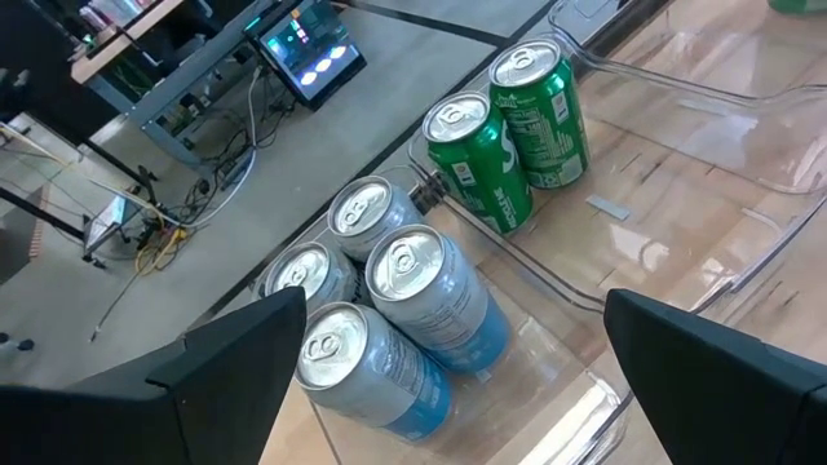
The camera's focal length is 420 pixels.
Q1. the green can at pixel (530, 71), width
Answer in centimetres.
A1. About 5.8 cm.

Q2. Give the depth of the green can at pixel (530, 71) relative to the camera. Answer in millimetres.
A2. Roughly 314 mm from the viewpoint.

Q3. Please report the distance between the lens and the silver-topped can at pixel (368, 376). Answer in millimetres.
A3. Somewhere near 240 mm.

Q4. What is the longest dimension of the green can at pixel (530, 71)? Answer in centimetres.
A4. My estimate is 12.6 cm.

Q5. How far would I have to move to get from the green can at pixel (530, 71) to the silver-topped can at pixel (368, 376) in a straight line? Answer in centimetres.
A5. Around 24.5 cm.

